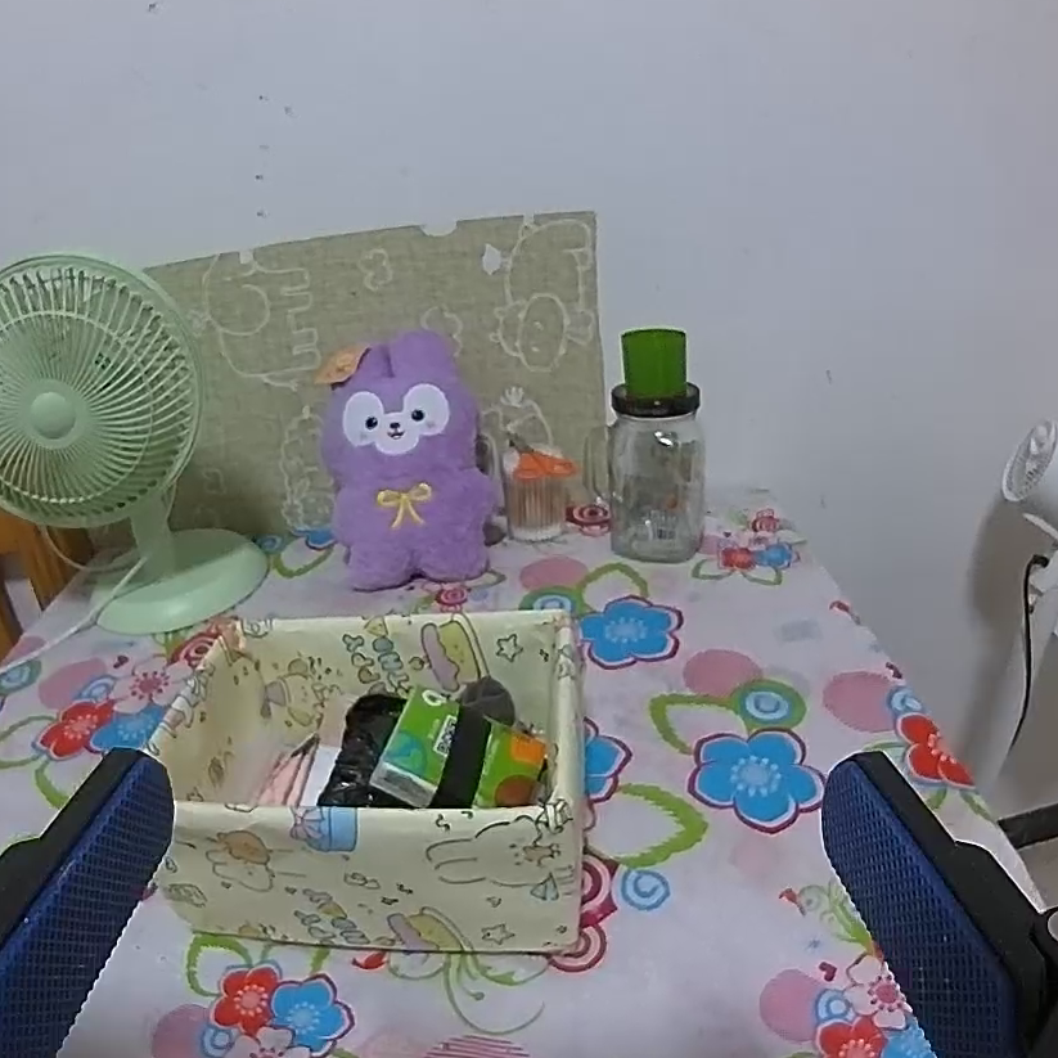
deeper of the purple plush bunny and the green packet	purple plush bunny
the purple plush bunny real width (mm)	128
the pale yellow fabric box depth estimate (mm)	300
